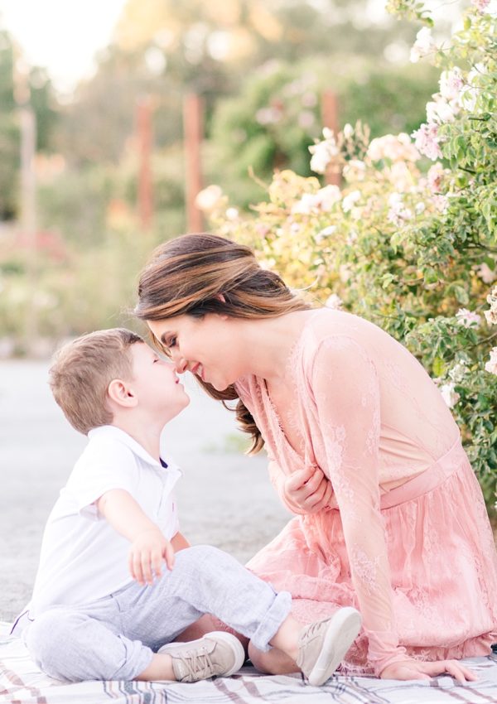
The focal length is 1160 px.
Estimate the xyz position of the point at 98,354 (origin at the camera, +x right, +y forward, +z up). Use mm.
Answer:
(-358, 2781, -5)

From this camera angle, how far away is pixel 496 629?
2.66m

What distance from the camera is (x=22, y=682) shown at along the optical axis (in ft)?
8.31

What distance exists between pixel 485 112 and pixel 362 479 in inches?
44.1

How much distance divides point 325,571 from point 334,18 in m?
33.3

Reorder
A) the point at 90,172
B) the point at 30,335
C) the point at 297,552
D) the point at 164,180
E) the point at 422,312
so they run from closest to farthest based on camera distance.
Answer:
1. the point at 297,552
2. the point at 422,312
3. the point at 30,335
4. the point at 164,180
5. the point at 90,172

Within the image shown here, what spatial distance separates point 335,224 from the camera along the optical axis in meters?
4.10

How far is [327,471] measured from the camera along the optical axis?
2615 millimetres

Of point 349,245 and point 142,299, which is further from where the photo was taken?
point 349,245

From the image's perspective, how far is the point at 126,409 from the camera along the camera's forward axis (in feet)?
9.07

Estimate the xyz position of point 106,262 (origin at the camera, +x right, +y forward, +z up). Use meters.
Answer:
(-1.95, 15.95, 1.23)

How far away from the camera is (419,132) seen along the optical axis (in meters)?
3.24

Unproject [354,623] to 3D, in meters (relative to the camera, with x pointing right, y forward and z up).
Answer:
(0.21, 2.33, -0.54)

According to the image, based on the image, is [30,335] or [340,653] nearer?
[340,653]

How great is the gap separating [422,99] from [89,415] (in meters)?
13.9

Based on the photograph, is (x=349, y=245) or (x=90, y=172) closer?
(x=349, y=245)

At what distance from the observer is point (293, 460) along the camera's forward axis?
2.78 meters

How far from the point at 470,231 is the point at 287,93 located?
1313cm

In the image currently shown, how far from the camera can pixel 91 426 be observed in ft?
9.12

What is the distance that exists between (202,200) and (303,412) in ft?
8.90

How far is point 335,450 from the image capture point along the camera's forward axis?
247 cm

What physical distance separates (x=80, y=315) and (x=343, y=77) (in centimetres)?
482

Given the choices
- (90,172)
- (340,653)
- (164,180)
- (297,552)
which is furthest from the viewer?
(90,172)
